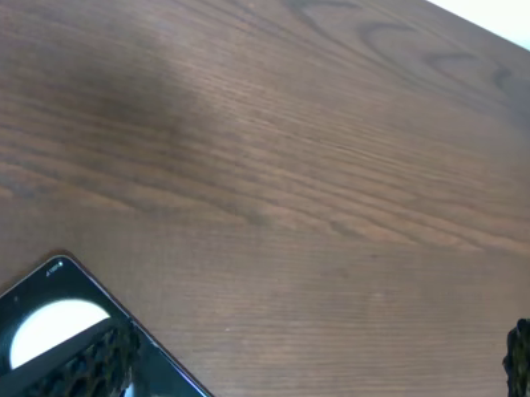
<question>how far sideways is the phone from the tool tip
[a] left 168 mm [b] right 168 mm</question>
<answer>[a] left 168 mm</answer>
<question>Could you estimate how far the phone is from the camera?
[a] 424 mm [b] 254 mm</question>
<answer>[b] 254 mm</answer>
